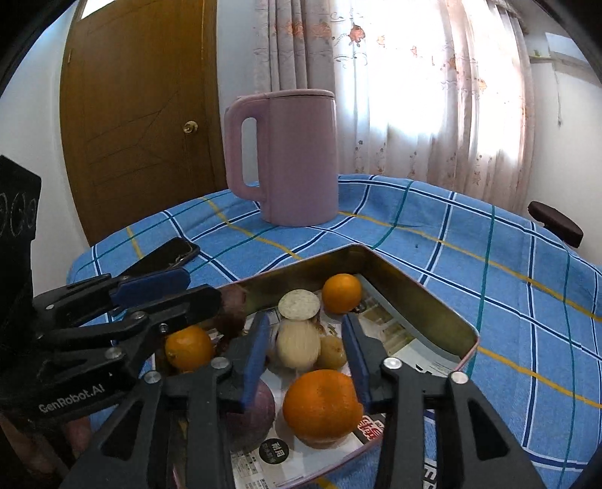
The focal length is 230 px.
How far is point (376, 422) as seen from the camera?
117 millimetres

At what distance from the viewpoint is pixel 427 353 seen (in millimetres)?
158

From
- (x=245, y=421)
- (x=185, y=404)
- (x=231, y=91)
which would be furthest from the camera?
(x=231, y=91)

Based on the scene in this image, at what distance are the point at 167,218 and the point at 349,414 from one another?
39.6cm

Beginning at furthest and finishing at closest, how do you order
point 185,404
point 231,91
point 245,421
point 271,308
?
1. point 231,91
2. point 271,308
3. point 245,421
4. point 185,404

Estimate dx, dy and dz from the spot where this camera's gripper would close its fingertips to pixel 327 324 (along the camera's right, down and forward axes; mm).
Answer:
(20, 21, 67)

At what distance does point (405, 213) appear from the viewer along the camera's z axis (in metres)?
0.340

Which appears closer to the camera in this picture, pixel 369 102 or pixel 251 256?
pixel 251 256

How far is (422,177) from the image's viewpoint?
3.638 feet

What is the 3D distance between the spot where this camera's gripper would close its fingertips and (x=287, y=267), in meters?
0.073

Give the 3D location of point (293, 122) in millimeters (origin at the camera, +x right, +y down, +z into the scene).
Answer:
(-14, -193, 285)

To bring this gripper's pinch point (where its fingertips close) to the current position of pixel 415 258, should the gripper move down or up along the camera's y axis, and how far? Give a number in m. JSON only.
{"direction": "up", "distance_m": 0.038}

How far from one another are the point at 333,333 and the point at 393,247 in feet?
0.548

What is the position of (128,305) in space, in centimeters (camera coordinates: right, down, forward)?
(-11.4, 3.0, 11.7)

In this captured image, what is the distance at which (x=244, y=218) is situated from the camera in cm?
39.7

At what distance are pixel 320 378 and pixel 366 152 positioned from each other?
103.0 cm

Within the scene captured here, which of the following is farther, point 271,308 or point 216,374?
point 271,308

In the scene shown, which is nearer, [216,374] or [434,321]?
[216,374]

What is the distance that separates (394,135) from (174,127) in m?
1.030

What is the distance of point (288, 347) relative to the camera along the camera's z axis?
5.76 inches

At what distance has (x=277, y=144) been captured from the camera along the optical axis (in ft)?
1.003

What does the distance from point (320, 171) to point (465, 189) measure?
1.393m

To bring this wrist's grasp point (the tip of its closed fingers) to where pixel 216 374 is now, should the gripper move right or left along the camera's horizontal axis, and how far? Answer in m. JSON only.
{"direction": "left", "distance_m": 0.032}

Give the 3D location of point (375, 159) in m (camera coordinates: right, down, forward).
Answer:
(0.346, -0.476, 0.997)

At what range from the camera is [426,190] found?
339 millimetres

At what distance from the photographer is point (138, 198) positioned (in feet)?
2.610
